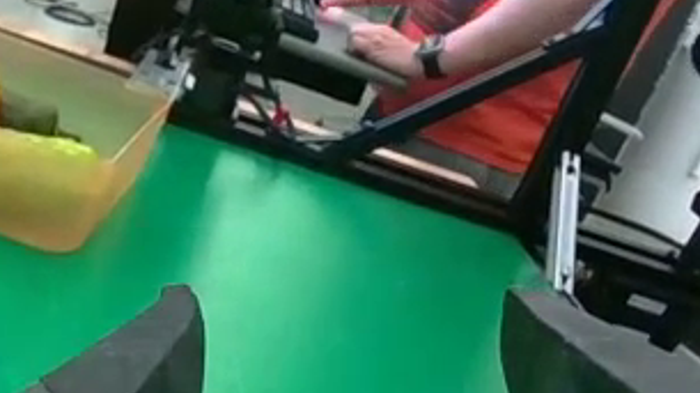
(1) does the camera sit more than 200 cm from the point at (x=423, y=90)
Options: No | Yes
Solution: No
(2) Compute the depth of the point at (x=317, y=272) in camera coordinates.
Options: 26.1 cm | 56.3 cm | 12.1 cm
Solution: 56.3 cm
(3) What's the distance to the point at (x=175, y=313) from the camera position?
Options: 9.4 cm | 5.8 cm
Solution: 9.4 cm
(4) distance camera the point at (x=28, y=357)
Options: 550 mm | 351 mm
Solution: 351 mm
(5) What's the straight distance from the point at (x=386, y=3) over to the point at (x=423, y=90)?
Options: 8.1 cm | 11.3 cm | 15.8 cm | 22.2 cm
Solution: 22.2 cm
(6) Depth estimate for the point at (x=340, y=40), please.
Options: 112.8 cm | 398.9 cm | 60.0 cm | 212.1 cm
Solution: 112.8 cm
